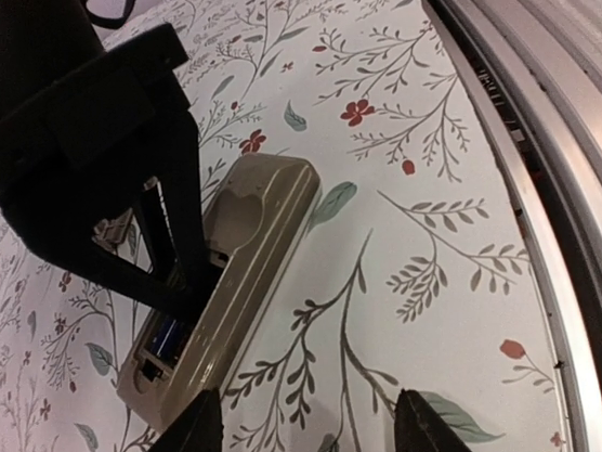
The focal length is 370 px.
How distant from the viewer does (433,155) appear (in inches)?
6.01

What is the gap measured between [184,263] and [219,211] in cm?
3.2

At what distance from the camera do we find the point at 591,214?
10.9 cm

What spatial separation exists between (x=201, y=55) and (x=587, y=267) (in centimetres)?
33.6

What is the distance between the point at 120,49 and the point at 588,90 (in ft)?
0.63

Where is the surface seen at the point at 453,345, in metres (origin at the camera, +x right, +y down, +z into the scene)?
(0.051, 0.040, 0.112)

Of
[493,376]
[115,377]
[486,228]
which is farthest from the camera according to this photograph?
[115,377]

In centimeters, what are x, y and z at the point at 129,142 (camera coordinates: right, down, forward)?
(-5.3, -2.5, 10.3)

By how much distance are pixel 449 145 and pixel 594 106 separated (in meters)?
0.08

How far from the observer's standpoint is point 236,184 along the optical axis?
162mm

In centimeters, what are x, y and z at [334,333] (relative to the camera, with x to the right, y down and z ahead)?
(1.2, 4.0, 13.3)

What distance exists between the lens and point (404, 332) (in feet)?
0.40

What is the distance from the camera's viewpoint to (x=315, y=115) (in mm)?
198

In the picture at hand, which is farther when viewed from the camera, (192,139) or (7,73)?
(192,139)

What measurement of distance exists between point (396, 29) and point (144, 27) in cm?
45.8

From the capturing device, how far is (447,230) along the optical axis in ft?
0.44

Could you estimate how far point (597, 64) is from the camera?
0.13m

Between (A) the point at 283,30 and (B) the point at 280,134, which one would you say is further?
(A) the point at 283,30

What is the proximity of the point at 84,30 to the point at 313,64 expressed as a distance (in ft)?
0.53

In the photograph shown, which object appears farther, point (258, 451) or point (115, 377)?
point (115, 377)

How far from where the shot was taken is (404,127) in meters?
0.17

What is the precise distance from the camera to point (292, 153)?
190 millimetres

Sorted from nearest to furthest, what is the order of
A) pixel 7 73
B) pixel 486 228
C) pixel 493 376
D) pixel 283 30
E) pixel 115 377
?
pixel 7 73, pixel 493 376, pixel 486 228, pixel 115 377, pixel 283 30
